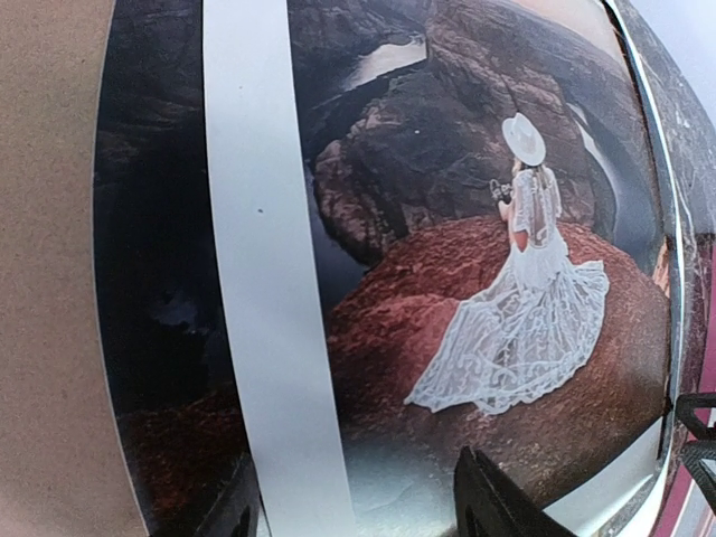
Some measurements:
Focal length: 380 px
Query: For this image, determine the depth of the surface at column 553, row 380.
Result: 6 inches.
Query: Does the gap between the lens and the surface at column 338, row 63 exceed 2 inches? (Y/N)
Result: Y.
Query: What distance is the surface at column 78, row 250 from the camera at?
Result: 3 inches.
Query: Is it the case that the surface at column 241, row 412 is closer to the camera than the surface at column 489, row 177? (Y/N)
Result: Y.
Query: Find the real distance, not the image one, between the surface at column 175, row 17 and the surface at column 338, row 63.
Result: 2 inches.
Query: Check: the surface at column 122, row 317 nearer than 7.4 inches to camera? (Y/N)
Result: Y.
